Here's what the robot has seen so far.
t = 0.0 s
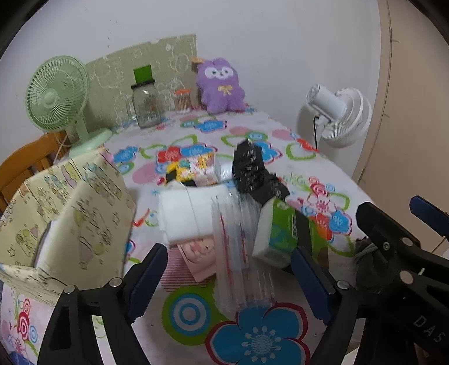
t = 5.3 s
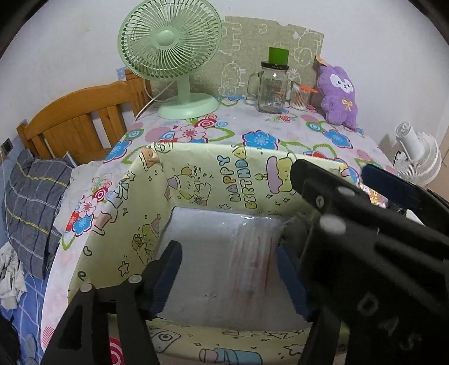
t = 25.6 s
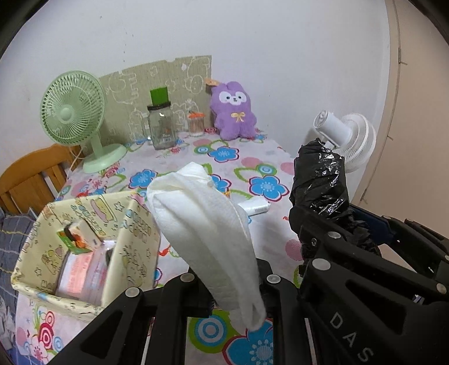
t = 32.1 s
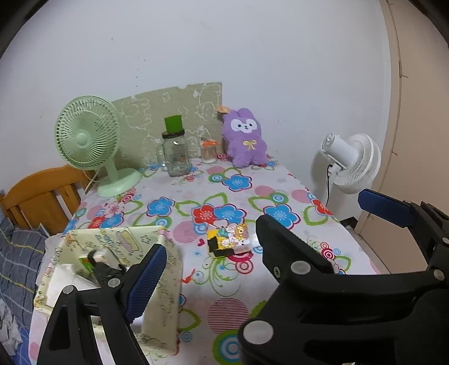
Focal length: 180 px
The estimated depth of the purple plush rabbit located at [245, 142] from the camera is 56.1 cm.
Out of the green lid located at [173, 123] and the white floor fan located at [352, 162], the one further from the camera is the white floor fan.
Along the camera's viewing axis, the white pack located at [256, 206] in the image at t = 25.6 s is 28.4 cm out.
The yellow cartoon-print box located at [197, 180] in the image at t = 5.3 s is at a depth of 17.5 cm.
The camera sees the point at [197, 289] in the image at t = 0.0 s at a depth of 13.9 cm.
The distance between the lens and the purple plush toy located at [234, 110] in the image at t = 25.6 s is 52.5 cm.
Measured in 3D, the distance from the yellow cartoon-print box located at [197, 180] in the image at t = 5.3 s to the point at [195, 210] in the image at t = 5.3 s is 4.8 cm.
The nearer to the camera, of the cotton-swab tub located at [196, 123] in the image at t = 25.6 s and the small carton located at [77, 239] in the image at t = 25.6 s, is the small carton.
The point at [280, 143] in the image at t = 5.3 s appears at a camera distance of 34.1 cm.
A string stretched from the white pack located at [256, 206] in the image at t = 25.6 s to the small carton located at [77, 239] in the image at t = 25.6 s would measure 28.7 cm.
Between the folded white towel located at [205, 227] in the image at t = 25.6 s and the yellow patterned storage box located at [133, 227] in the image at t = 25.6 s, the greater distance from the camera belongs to the yellow patterned storage box.
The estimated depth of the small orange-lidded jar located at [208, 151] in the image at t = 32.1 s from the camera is 60.1 cm.
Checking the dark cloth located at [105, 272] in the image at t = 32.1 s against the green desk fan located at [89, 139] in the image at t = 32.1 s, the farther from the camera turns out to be the green desk fan.
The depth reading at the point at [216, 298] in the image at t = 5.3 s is 14.2 cm.
